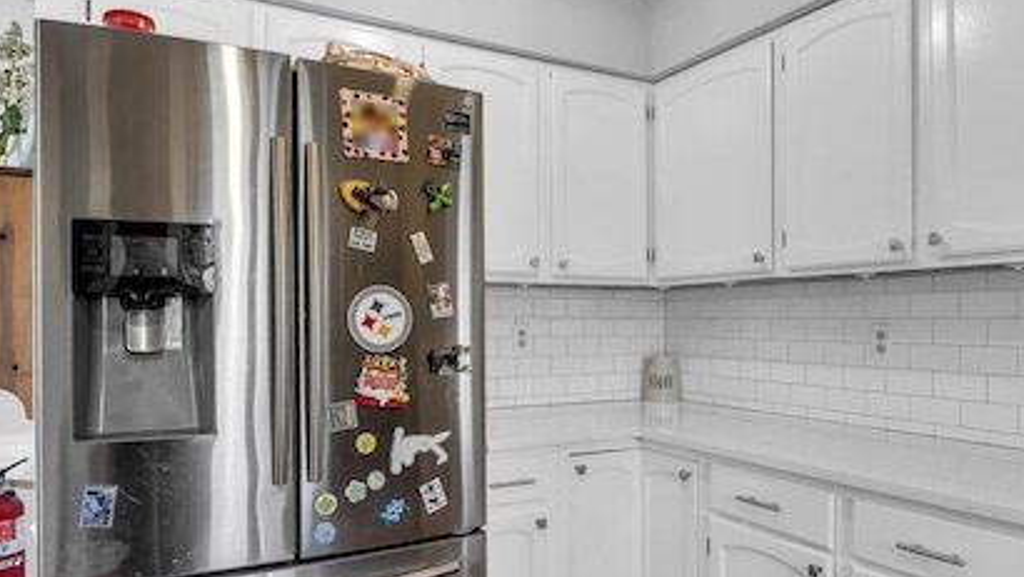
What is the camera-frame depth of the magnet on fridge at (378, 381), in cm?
167.6
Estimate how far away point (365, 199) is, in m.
1.672
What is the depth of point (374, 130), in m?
1.697
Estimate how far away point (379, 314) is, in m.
1.677
